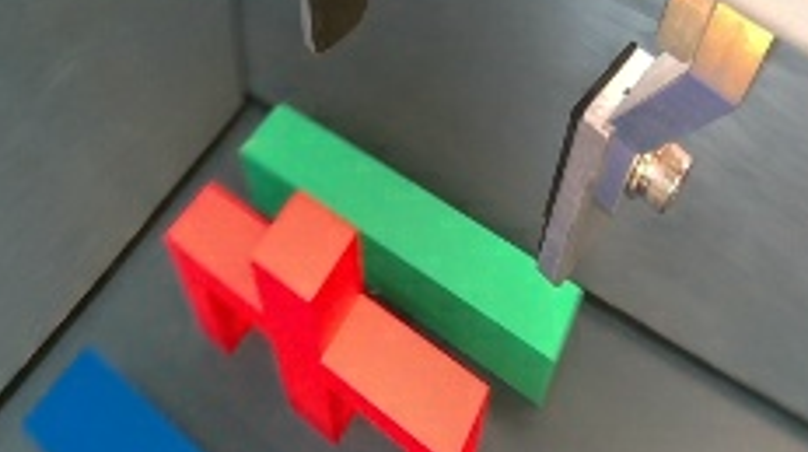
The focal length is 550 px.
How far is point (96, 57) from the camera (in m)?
0.324
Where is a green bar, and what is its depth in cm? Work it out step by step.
Pixel: (428, 261)
Endpoints: (250, 137), (560, 347)
Apparent size = sqrt((560 - 250)^2 + (347 - 137)^2) = 374 px
Actual size ≈ 19.8 cm
Depth = focal length * actual size / apparent size = 550 * 19.8 / 374 = 29.1 cm
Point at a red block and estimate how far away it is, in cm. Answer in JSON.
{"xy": [295, 278], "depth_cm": 20.6}
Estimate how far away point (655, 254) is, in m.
0.298
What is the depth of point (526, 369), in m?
0.277
